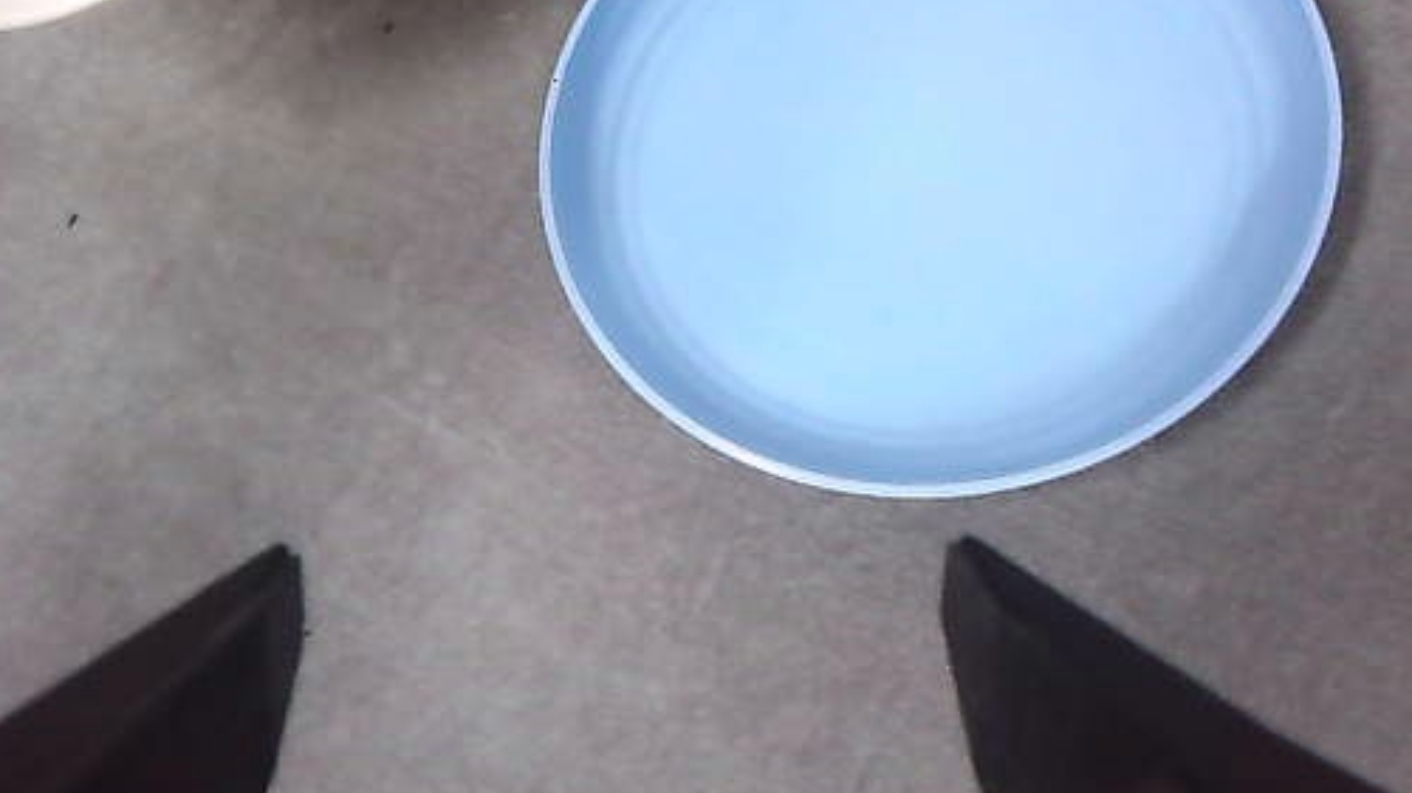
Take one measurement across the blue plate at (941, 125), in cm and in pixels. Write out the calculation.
Actual size ≈ 19.7 cm
Edges: (543, 148), (1337, 148)
Size in the image = 1337 − 543 = 794 px
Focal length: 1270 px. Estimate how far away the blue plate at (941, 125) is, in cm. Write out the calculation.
Depth = focal length × actual size ÷ size in the image = 1270 × 19.7 ÷ 794 = 31.5 cm
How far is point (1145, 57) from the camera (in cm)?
33.6
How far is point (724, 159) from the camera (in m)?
0.360
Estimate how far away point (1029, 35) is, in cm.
34.8
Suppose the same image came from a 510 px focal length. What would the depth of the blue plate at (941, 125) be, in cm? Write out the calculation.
Depth = focal length × actual size ÷ size in the image = 510 × 19.7 ÷ 794 = 12.7 cm
